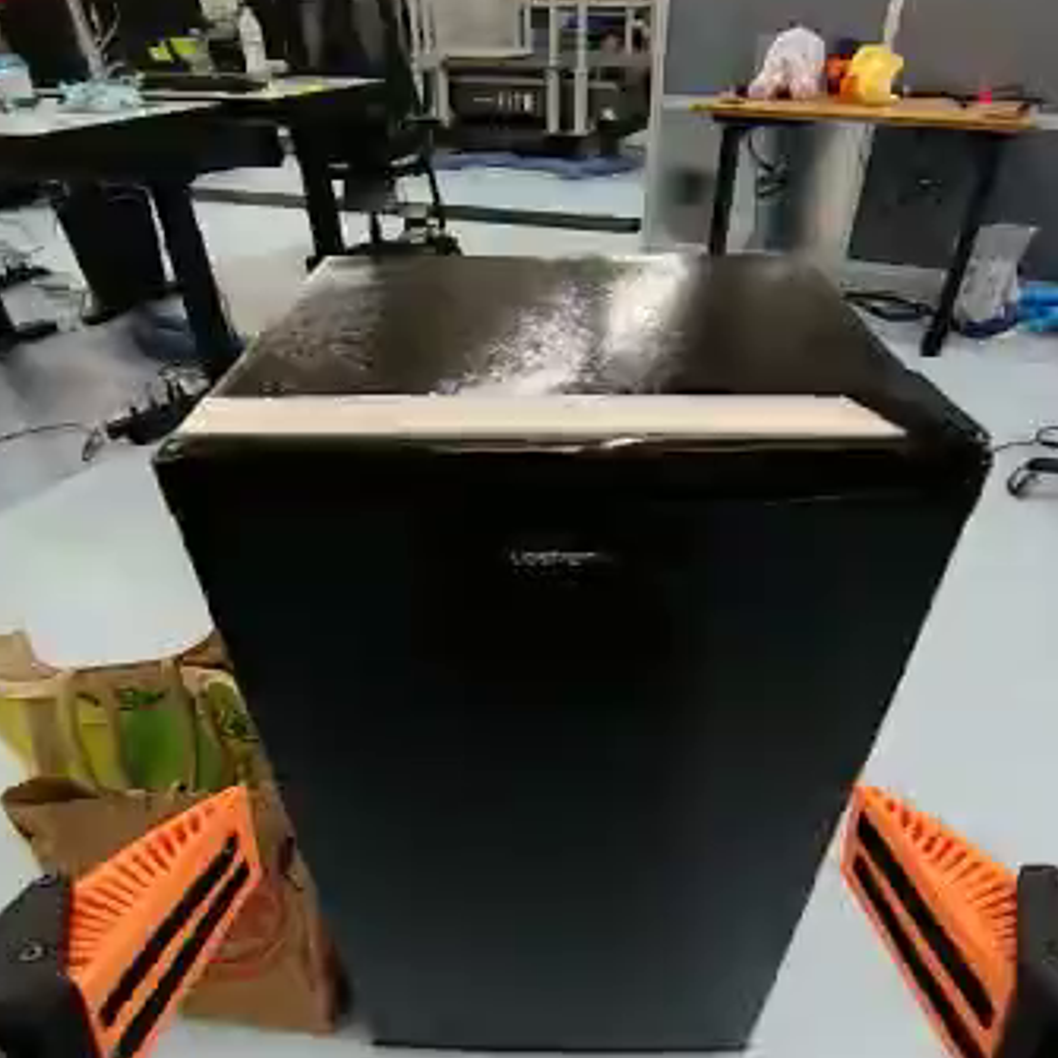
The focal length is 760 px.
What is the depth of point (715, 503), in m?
0.41
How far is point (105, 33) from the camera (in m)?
2.02
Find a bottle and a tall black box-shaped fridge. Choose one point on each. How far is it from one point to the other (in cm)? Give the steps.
Bottle: pixel (11, 80), depth ≈ 188.3 cm
Tall black box-shaped fridge: pixel (570, 544), depth ≈ 43.1 cm
Difference in the image plane ≈ 193.9 cm
Depth difference = 188.3 − 43.1 = 145.2 cm
Distance = √(difference in the image plane² + depth difference²) = √(193.9² + 145.2²) = 242.2 cm
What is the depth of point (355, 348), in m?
0.52
